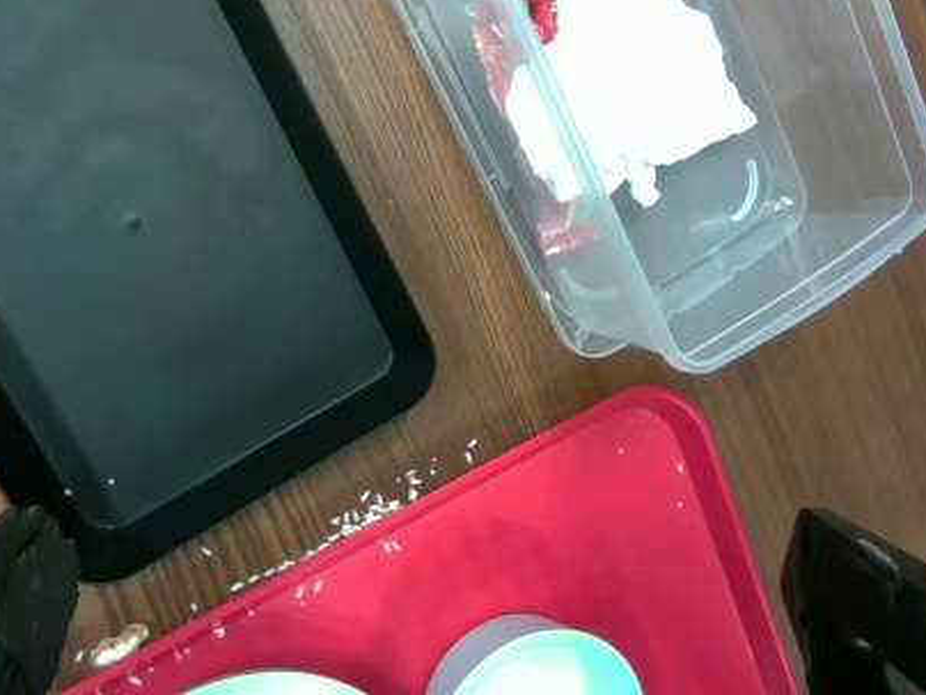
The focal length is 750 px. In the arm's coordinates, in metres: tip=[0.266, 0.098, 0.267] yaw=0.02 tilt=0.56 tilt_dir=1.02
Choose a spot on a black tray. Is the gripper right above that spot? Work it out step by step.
Black tray: pixel (12, 63)
Going straight down, the gripper lands at: (240, 354)
Offset right in the picture: about -0.101 m
Offset up in the picture: about 0.131 m
Picture right, in the arm's axes = (cos(yaw), sin(yaw)) = (cos(0.02), sin(0.02)) = (1.000, 0.020)
Picture up, in the arm's axes = (-sin(yaw), cos(yaw)) = (-0.020, 1.000)
Move = offset right * picture right + offset up * picture up = -0.101 * (1.000, 0.020) + 0.131 * (-0.020, 1.000) = (-0.104, 0.129) m
Target = tip + move = (0.266, 0.098) + (-0.104, 0.129) = (0.162, 0.227) m
Distance to move = sqrt((-0.104)^2 + 0.129^2) = 0.166 m
Lined up (within 0.02 m)? 0.166 >= 0.02, so no
